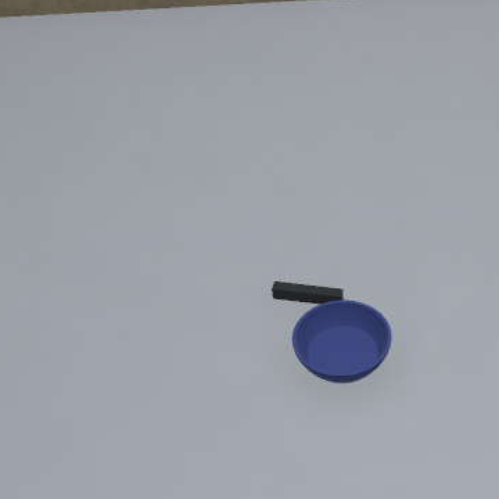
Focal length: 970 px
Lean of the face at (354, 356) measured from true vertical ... 90°
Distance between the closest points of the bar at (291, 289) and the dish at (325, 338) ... 21 mm
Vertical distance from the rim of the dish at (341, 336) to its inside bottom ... 21 mm
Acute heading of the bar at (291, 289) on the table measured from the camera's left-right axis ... 15°
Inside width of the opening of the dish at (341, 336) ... 81 mm
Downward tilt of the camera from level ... 43°
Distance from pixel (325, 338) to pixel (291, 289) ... 66 mm
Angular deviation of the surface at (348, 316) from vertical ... 27°
